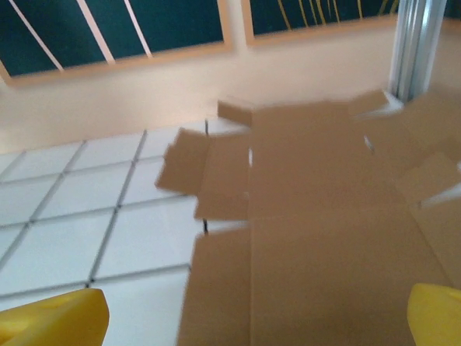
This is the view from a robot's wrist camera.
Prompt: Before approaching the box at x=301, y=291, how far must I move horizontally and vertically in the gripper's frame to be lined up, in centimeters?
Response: right: 3.6 / down: 9.4

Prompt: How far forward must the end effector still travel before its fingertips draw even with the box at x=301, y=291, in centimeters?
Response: 9.9

